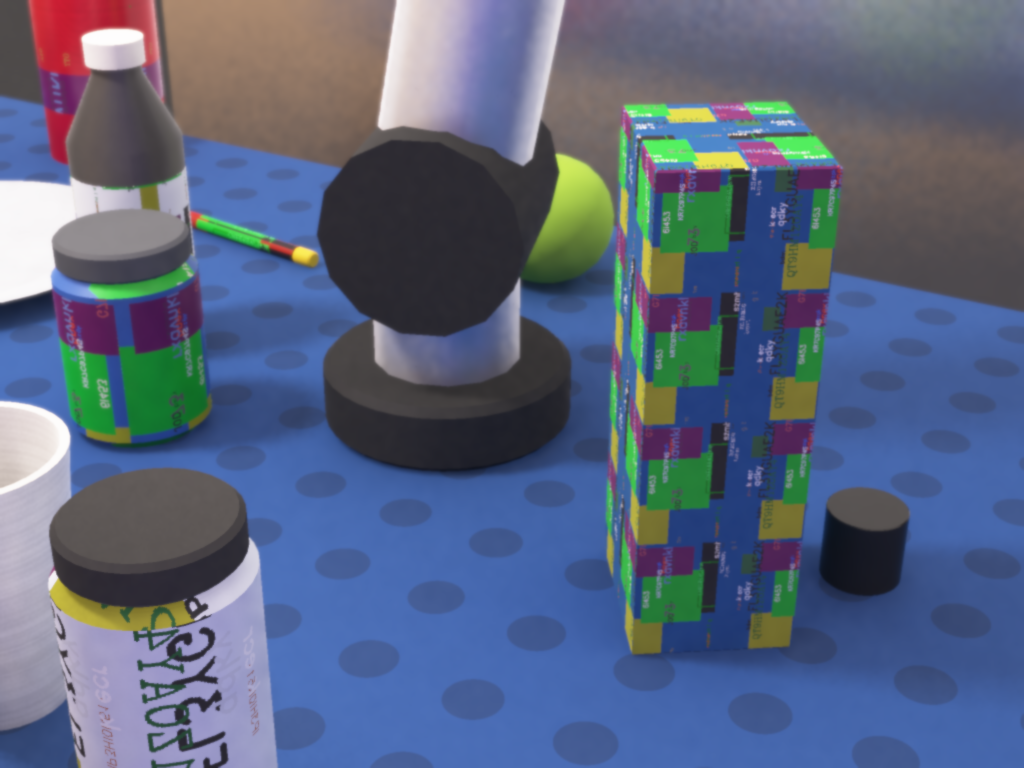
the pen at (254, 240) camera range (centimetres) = 96.6
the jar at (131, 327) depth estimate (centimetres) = 70.7
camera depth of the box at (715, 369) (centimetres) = 54.0
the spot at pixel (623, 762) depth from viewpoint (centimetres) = 54.0
